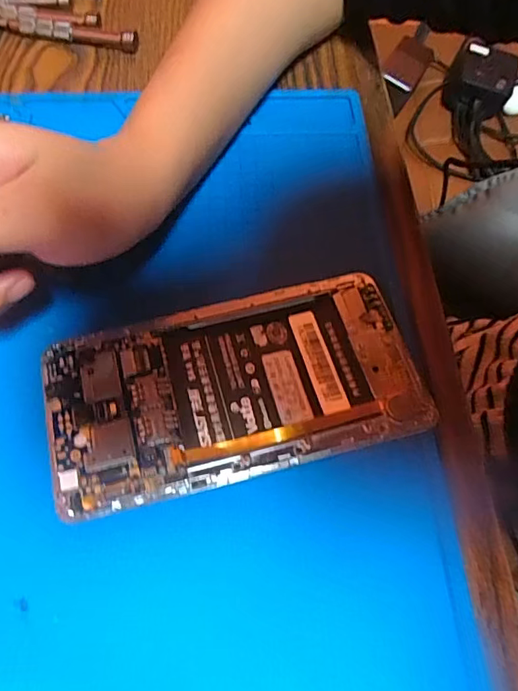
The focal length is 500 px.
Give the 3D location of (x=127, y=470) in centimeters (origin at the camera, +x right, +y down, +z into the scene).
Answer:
(-4.7, 4.4, 17.2)

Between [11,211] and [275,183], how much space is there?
14.6 centimetres

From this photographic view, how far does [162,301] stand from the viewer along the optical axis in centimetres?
21.6

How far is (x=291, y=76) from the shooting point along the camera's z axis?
28.6 centimetres

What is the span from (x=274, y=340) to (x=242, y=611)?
0.098m

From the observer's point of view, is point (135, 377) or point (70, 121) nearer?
point (135, 377)

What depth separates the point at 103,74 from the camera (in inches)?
11.08

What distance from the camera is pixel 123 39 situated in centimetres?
28.4

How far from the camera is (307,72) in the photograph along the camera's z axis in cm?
29.1

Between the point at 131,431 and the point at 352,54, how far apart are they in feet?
0.854

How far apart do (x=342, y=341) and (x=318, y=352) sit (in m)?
0.011

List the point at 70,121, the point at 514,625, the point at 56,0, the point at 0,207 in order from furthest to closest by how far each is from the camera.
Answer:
1. the point at 56,0
2. the point at 70,121
3. the point at 514,625
4. the point at 0,207

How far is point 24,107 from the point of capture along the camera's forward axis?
10.28 inches

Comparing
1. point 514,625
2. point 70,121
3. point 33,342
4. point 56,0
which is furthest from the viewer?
point 56,0

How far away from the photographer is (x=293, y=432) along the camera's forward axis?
0.182 m

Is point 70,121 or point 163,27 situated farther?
point 163,27

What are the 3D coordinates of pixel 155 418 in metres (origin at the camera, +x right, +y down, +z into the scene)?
(-0.039, 0.026, 0.180)

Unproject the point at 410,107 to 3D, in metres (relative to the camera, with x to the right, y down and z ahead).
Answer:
(0.215, -0.346, 0.732)

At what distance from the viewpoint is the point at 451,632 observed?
0.171 metres

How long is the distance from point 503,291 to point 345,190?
0.361 meters

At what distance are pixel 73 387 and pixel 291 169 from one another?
0.513 feet

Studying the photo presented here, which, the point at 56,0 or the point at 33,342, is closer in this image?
the point at 33,342

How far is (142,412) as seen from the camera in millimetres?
181
